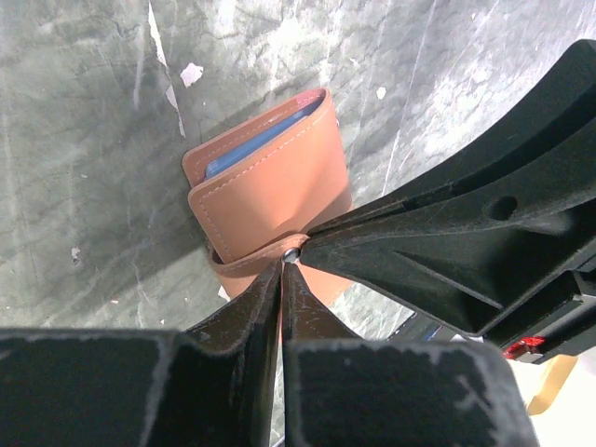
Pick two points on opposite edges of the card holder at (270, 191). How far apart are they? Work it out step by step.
Physical size ≈ 5.4 cm
Opposite edges: (242, 123), (302, 241)
Size in the image = √((302 − 242)² + (241 − 123)²) = 132 px
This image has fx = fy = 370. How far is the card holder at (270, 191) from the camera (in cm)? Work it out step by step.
Distance from the camera = focal length × physical size / size in the image = 370 × 5.4 / 132 = 15.1 cm
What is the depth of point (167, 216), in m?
0.141
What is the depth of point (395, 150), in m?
0.230
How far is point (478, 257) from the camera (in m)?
0.136
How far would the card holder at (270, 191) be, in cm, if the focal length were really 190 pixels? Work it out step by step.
Distance from the camera = focal length × physical size / size in the image = 190 × 5.4 / 132 = 7.8 cm
